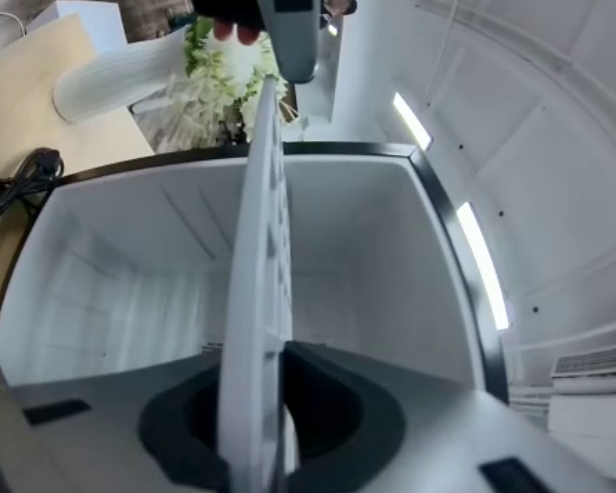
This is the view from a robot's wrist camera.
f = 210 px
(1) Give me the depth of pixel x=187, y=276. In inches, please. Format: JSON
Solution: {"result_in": 12.2}
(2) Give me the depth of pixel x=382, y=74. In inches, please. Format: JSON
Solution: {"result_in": 133.8}
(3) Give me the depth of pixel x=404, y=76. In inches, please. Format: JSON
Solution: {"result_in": 125.7}
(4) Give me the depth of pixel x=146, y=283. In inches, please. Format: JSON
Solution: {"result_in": 11.7}
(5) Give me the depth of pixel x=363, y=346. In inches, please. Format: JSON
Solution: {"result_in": 10.3}
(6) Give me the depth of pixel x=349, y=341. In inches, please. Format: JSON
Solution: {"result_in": 11.3}
